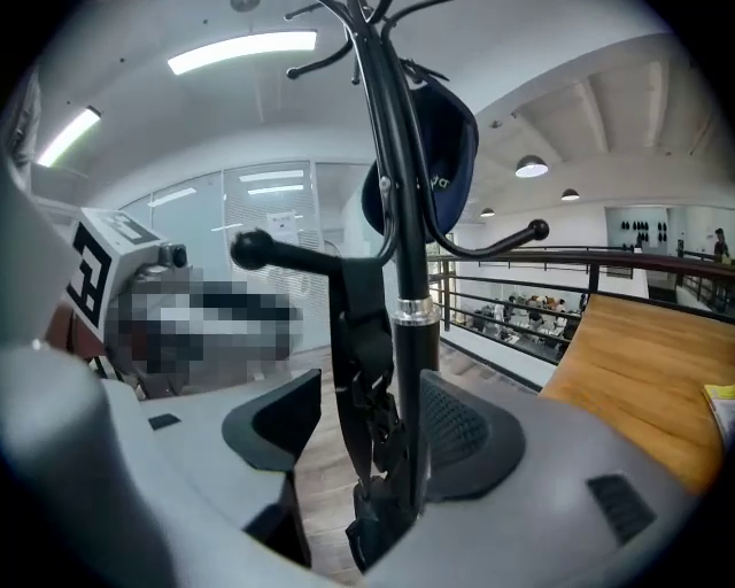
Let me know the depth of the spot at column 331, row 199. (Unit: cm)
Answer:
The camera is 220 cm from the spot at column 331, row 199.
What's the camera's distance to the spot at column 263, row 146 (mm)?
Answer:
That's 1554 mm.
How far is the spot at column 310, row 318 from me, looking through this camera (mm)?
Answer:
The depth is 2075 mm.
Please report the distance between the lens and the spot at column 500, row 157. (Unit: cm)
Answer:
It's about 293 cm away.
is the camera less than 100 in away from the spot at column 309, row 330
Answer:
Yes
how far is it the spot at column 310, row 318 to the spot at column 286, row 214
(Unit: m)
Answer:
My estimate is 1.28 m.
